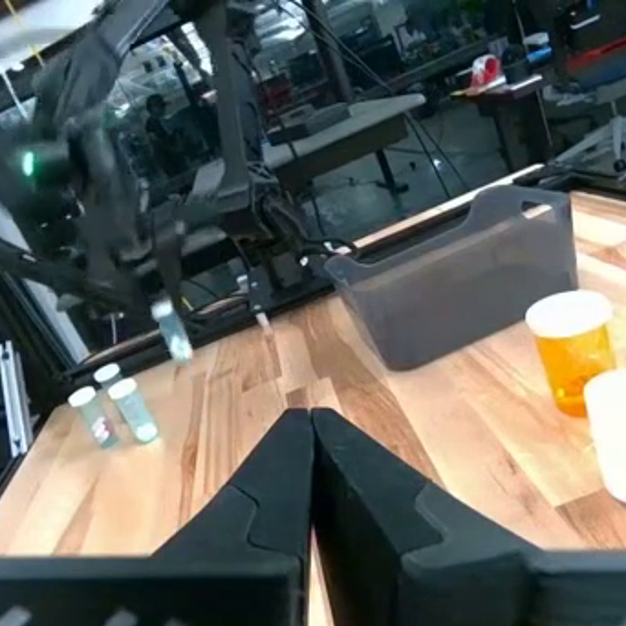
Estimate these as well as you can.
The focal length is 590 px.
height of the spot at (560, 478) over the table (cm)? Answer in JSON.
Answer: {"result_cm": 0.0}
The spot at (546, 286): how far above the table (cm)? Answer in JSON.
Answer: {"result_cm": 1.9}
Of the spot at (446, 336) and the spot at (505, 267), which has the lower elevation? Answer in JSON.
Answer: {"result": "spot at (446, 336)"}
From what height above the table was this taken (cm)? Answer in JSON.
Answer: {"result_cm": 24.4}
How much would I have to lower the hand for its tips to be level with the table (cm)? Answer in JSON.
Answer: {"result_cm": 18.7}
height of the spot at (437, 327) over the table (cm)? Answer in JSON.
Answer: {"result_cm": 2.7}
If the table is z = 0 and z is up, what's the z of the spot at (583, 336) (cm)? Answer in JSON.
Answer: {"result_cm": 5.6}
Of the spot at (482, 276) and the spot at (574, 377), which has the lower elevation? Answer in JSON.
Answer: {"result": "spot at (574, 377)"}
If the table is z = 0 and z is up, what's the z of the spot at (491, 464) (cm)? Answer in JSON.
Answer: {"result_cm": 0.0}
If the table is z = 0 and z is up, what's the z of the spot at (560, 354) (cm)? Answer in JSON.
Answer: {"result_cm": 4.6}
